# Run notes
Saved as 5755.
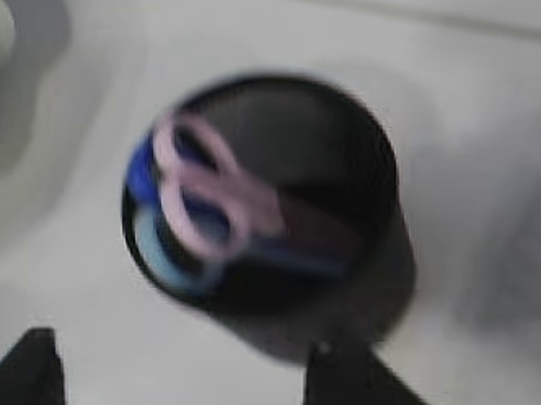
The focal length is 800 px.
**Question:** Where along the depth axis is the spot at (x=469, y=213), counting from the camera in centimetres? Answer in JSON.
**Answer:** {"value_cm": 32.0}

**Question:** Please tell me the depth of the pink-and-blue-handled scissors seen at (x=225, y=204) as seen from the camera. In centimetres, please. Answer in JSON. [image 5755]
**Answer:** {"value_cm": 24.6}

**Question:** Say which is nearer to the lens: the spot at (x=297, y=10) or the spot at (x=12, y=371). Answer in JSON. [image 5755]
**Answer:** {"value": "spot at (x=12, y=371)"}

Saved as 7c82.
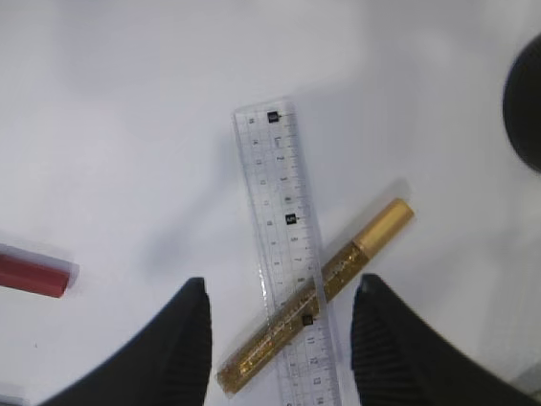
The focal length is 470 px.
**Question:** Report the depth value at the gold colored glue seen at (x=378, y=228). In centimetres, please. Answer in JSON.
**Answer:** {"value_cm": 23.3}

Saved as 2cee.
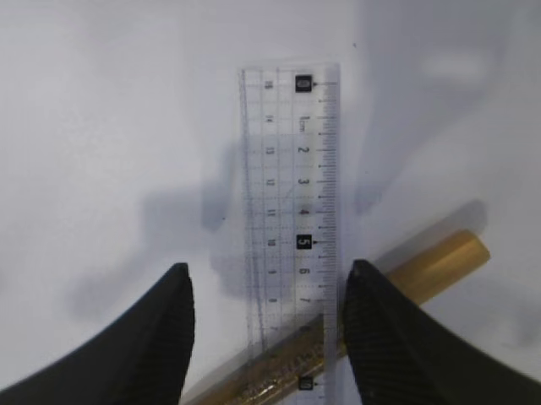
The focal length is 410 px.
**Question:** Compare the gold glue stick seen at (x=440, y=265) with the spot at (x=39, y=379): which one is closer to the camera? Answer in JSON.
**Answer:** {"value": "spot at (x=39, y=379)"}

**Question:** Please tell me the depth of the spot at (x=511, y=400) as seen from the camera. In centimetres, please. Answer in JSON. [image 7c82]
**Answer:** {"value_cm": 6.7}

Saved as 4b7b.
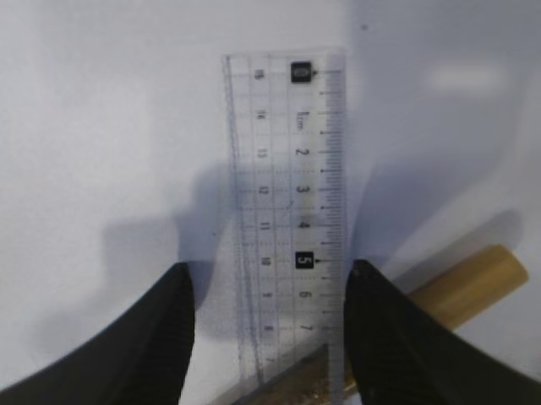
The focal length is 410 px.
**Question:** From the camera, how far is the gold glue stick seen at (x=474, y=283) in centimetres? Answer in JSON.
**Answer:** {"value_cm": 11.7}

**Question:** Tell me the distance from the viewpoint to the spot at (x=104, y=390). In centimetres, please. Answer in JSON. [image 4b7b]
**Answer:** {"value_cm": 6.3}

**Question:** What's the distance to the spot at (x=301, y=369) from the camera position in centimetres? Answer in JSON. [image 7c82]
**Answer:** {"value_cm": 24.9}

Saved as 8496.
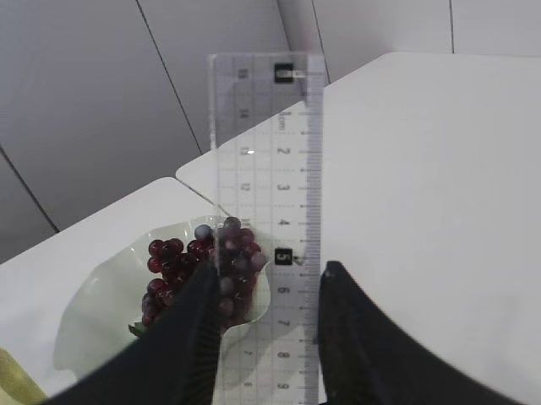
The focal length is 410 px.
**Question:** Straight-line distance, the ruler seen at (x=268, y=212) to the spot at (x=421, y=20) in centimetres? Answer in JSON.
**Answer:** {"value_cm": 92.4}

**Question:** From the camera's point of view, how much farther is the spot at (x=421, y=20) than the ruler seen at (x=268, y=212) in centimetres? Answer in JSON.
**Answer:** {"value_cm": 78.5}

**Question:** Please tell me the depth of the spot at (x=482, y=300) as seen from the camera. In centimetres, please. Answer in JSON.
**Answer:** {"value_cm": 36.0}

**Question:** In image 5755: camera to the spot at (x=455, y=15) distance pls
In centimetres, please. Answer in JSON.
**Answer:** {"value_cm": 35.8}

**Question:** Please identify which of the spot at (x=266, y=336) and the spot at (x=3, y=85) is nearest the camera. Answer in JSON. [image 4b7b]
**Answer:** {"value": "spot at (x=3, y=85)"}

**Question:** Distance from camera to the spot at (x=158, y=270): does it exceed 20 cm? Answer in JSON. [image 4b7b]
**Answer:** {"value": false}

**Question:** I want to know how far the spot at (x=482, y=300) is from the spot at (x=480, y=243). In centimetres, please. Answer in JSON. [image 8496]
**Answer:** {"value_cm": 7.4}

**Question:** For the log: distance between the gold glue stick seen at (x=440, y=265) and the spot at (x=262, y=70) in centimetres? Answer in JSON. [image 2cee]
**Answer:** {"value_cm": 8.6}

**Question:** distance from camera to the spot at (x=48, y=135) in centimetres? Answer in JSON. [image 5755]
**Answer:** {"value_cm": 38.8}

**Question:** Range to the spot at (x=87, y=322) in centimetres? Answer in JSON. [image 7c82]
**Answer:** {"value_cm": 23.4}

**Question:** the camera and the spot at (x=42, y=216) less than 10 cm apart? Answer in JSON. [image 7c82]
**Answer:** {"value": false}

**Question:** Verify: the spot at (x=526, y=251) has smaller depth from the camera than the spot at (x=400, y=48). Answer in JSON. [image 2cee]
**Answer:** {"value": false}

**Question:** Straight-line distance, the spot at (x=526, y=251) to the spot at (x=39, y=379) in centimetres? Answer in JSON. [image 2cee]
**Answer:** {"value_cm": 15.2}

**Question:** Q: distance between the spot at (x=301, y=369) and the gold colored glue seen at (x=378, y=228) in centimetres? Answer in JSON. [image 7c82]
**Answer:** {"value_cm": 8.5}

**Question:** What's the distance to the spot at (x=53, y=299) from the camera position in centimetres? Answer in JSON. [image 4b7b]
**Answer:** {"value_cm": 12.1}

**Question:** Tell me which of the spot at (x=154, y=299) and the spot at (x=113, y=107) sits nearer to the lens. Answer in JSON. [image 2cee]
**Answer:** {"value": "spot at (x=154, y=299)"}

